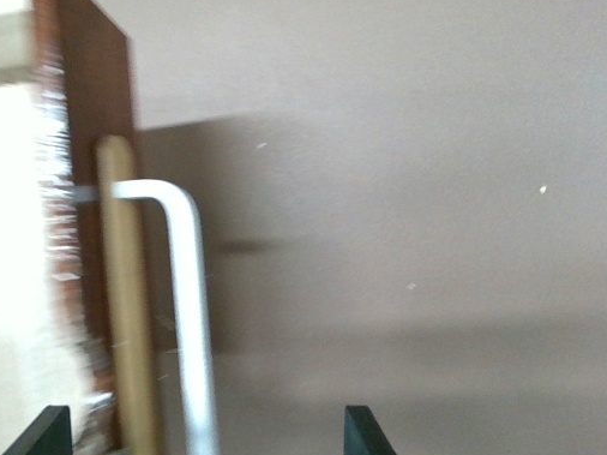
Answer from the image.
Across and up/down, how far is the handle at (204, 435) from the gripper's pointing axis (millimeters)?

left: 4 millimeters and down: 24 millimeters

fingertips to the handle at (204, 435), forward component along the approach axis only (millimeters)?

around 38 millimeters

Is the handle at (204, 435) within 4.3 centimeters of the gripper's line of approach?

yes

